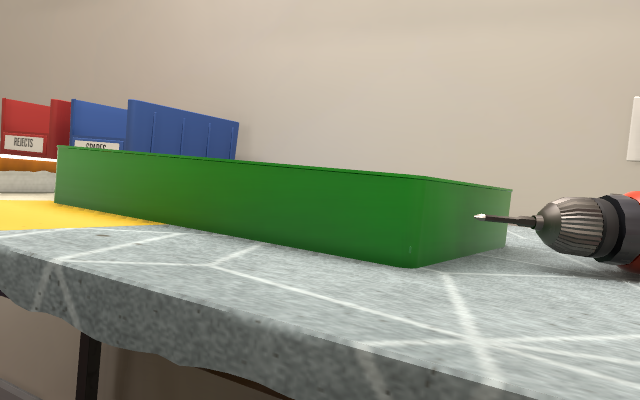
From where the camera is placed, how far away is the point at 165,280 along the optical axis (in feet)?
0.576

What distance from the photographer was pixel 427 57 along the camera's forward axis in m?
0.809

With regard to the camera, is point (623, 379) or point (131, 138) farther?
point (131, 138)

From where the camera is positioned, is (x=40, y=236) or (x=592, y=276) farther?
(x=592, y=276)

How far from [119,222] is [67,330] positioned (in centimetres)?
110.5

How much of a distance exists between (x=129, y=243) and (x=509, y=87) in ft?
2.103

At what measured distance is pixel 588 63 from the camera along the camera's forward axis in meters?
0.694

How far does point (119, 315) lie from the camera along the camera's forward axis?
6.72 inches

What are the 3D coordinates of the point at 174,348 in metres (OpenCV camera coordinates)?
(-0.044, 0.045, 0.158)

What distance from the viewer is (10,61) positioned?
1.416 m

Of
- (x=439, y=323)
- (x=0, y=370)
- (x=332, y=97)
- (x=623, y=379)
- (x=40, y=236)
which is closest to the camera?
(x=623, y=379)

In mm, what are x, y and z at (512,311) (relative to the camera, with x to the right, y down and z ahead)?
(66, 38, 180)

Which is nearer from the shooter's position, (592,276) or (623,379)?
(623,379)

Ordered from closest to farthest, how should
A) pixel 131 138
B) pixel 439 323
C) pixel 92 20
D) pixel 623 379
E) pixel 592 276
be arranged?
pixel 623 379 → pixel 439 323 → pixel 592 276 → pixel 131 138 → pixel 92 20

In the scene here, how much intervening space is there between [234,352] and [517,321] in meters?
0.089

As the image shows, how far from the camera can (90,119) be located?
0.851m

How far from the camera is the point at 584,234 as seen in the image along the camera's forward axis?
285 mm

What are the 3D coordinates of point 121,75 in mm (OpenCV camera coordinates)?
(-446, -280, 1180)

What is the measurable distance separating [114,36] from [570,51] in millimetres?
957

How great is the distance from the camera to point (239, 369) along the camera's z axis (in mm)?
144

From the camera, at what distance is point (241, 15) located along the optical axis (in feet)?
3.288

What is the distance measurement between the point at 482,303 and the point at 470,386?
0.264ft

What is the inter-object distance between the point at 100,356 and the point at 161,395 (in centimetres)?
16.3
